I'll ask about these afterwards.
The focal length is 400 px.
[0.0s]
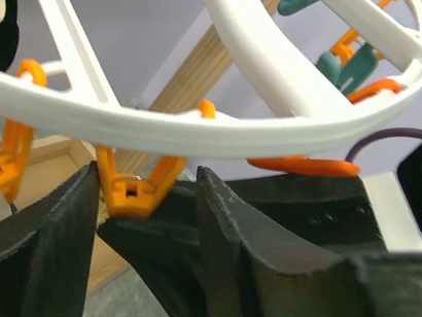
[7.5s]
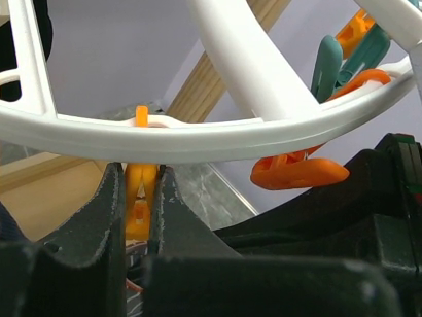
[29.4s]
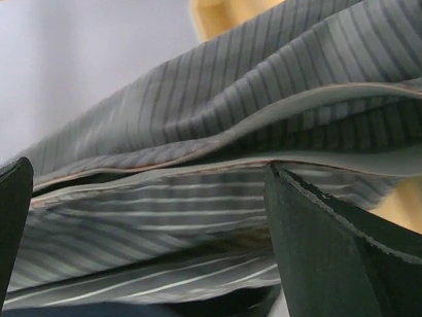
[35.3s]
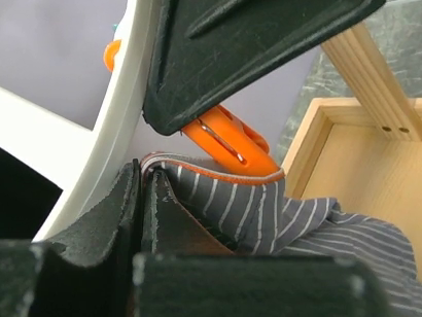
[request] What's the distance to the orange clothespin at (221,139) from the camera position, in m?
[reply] approximately 0.145 m
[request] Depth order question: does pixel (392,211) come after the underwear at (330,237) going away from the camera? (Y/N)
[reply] Y
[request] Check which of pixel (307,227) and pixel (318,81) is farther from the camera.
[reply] pixel (318,81)
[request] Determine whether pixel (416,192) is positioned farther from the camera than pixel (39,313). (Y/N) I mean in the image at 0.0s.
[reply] Y
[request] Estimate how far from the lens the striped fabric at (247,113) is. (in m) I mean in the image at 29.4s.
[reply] approximately 0.184 m
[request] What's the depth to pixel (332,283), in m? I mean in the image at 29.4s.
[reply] approximately 0.096 m
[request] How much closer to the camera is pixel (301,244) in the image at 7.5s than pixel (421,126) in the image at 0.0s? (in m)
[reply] 0.511 m
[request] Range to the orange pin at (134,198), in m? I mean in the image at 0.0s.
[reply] approximately 0.157 m
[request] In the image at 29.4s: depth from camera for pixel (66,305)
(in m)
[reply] approximately 0.189 m
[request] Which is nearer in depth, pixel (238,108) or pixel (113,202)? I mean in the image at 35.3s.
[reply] pixel (113,202)
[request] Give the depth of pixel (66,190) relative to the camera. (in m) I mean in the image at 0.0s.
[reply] approximately 0.110 m
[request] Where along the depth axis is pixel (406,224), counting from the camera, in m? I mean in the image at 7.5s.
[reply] approximately 0.156 m
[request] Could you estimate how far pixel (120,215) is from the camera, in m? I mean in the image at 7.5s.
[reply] approximately 0.098 m
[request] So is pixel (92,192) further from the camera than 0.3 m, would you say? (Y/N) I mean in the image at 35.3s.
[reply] N
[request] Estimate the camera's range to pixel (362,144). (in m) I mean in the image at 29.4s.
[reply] approximately 0.182 m
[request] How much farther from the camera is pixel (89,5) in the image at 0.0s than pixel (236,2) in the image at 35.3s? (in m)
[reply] 0.447 m
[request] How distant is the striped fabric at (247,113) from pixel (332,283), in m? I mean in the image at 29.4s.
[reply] approximately 0.101 m
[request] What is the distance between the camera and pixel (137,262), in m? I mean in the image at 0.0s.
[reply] approximately 0.179 m
